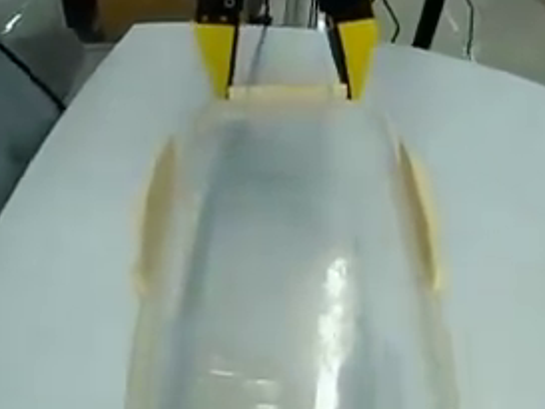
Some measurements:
Tell which is farther away: the spot at column 246, row 350 or the spot at column 156, row 122. Tell me briefly.
The spot at column 156, row 122 is more distant.
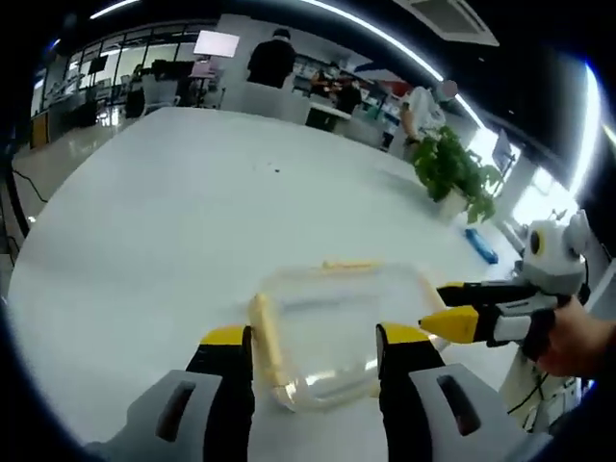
Tell which is farther away: the potted plant at pixel column 452, row 173 or the spot at column 380, row 93. Tell me briefly.
The spot at column 380, row 93 is more distant.
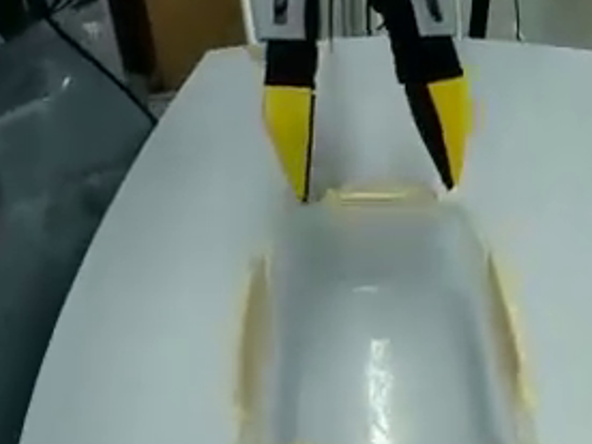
Tell which is farther away: the spot at column 185, row 282 or the spot at column 123, row 65. Tell me briefly.
The spot at column 123, row 65 is more distant.
